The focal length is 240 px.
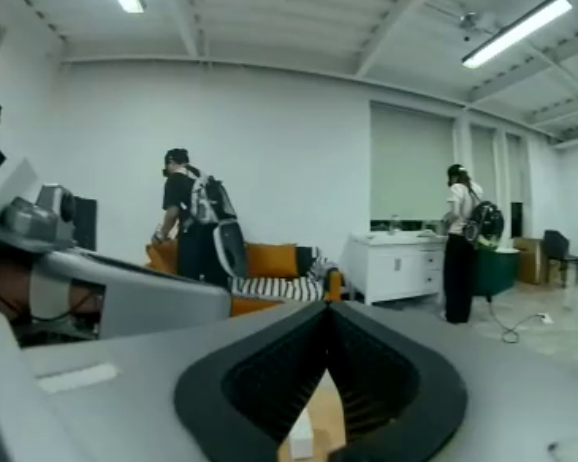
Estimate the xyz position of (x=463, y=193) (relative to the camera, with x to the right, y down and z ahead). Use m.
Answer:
(1.502, -0.276, 1.724)

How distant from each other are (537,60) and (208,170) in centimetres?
392.5

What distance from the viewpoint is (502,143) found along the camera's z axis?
9.220 feet

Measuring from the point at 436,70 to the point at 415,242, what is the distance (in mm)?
2155

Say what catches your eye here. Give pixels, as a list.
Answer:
- white block (298, 431)

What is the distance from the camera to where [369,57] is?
194.5 centimetres

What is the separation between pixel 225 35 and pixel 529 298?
463.3 centimetres

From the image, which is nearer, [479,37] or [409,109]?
[479,37]

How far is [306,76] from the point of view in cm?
246.5

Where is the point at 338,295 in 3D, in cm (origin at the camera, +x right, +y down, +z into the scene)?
(40.6, 55.6, 202.5)

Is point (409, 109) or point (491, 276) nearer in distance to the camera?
point (491, 276)

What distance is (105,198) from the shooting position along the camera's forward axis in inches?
94.21

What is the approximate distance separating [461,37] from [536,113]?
8.925 ft

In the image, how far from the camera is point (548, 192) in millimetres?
2873

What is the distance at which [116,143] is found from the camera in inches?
92.23

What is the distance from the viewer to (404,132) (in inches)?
108.76

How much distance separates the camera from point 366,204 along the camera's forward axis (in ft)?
8.787
